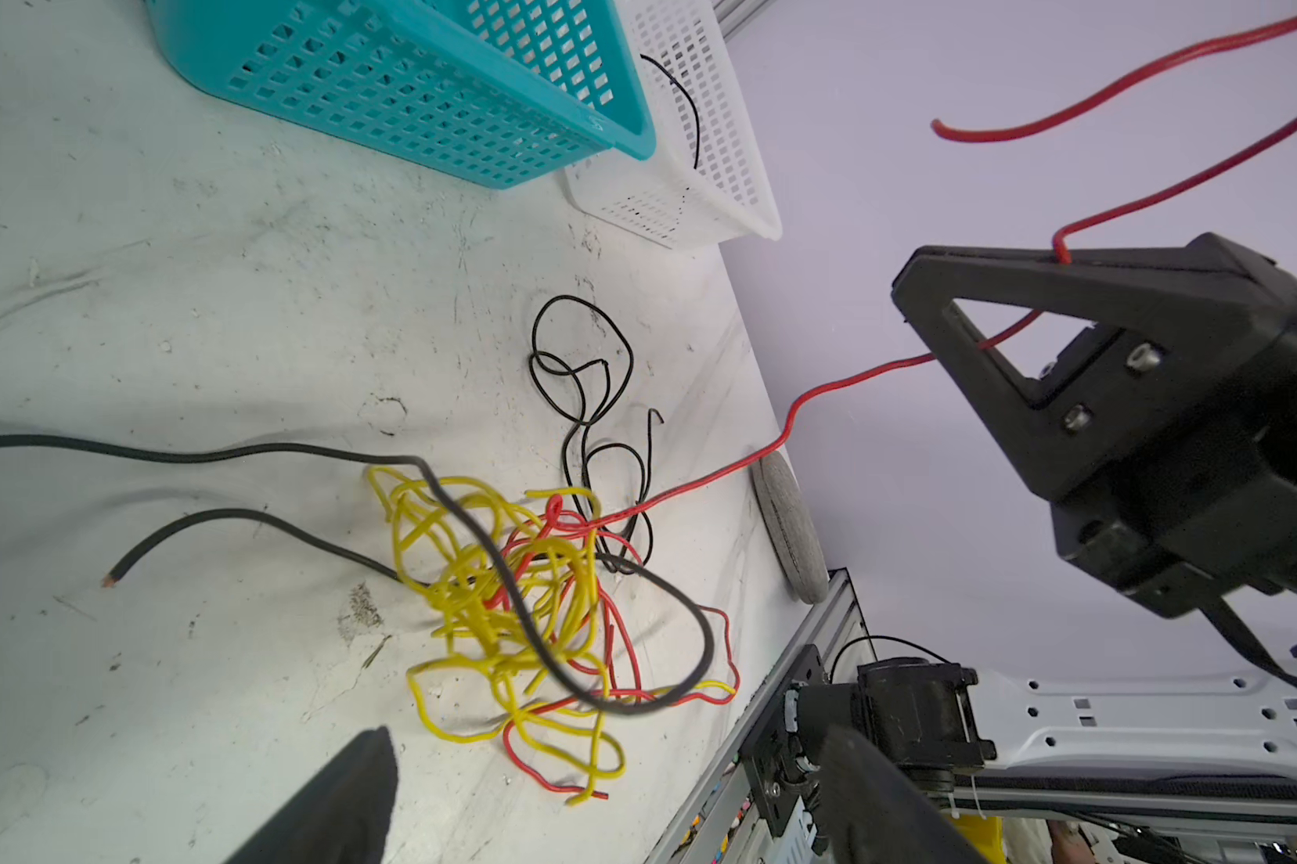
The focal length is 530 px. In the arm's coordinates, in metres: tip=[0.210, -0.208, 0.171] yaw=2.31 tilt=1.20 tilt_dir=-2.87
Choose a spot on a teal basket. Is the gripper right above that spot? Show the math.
Teal basket: at (464, 106)
Spot straight below the gripper: (268, 780)
Error right in the image ≈ -0.017 m (measured parallel to the ground, though from here the point appears right of the landing spot)
Error up in the image ≈ 0.266 m
Image right, in the arm's axes = (cos(yaw), sin(yaw)) = (cos(2.31), sin(2.31)) = (-0.674, 0.739)
Image up, in the arm's axes = (-sin(yaw), cos(yaw)) = (-0.739, -0.674)
Move = error right · image right + error up · image up = -0.017 · (-0.674, 0.739) + 0.266 · (-0.739, -0.674) = (-0.185, -0.192) m
New position = tip + move = (0.210, -0.208) + (-0.185, -0.192) = (0.025, -0.400) m
Distance to move = √((-0.185)² + (-0.192)²) = 0.267 m
Lined up (within 0.02 m)? 0.267 ≥ 0.02, so no
